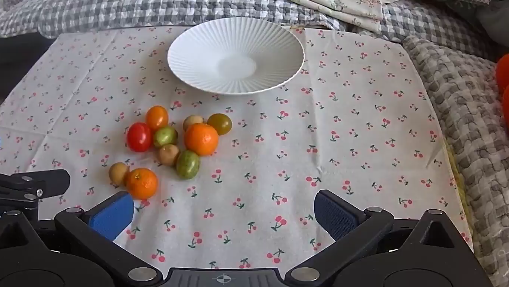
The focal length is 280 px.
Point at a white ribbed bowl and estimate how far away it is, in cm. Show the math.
Location: (227, 55)
Edges: (167, 56), (304, 56)
Size in the image = 304 − 167 = 137 px
True size ≈ 21.2 cm
Distance from the camera = focal length × true size / size in the image = 280 × 21.2 / 137 = 43.3 cm
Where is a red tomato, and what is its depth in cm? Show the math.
Location: (138, 134)
Edges: (139, 122), (139, 152)
Size in the image = 152 − 122 = 30 px
True size ≈ 3.7 cm
Distance from the camera = focal length × true size / size in the image = 280 × 3.7 / 30 = 34.5 cm
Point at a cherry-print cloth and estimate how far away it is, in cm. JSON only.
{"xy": [353, 128], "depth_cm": 35.6}
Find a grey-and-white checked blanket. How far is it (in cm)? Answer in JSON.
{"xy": [461, 86], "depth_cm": 32.2}
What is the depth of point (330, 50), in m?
0.472
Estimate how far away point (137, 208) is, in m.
0.299
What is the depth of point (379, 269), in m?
0.053
